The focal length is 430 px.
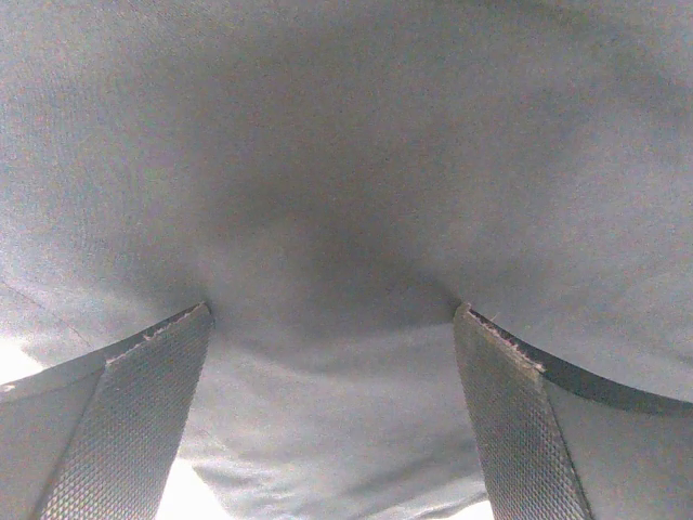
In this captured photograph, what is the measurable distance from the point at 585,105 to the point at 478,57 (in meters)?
0.034

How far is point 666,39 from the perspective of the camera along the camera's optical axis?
108mm

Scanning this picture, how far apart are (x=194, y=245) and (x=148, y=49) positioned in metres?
0.054

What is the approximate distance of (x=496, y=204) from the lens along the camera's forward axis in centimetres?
12.8

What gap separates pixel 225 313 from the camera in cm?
14.2

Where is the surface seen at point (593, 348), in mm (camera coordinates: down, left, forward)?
(34, -98, 165)

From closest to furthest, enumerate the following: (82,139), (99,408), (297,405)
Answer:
1. (99,408)
2. (82,139)
3. (297,405)

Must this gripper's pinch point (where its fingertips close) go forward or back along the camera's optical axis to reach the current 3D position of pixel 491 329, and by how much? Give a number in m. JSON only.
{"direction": "back", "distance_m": 0.034}

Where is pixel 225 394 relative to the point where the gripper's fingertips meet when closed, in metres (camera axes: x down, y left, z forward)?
(0.034, 0.040, 0.012)

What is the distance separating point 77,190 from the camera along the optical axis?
0.384 ft

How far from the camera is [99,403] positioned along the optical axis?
0.269 ft

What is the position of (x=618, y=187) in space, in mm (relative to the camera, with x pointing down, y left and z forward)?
(-23, -84, 129)

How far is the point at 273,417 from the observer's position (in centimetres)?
17.1

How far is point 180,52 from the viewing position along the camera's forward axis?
10.1 centimetres

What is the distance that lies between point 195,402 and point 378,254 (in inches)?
3.69

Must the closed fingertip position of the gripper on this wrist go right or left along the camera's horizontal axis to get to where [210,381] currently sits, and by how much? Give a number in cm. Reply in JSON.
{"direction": "left", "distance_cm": 4.5}

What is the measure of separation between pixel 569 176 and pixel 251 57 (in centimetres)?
9.6

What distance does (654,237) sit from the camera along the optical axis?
139 mm

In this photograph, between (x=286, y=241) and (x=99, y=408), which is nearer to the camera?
(x=99, y=408)

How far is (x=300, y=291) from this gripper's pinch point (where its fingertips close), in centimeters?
1.5

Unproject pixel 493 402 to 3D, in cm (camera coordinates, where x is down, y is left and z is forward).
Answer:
(3.5, -3.7, 10.6)

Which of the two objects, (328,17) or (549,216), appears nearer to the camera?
(328,17)

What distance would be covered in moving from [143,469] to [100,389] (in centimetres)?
3.0

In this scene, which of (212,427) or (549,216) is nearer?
(549,216)

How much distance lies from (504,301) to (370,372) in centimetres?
5.6

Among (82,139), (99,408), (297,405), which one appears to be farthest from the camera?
(297,405)

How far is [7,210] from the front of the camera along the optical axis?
119 mm
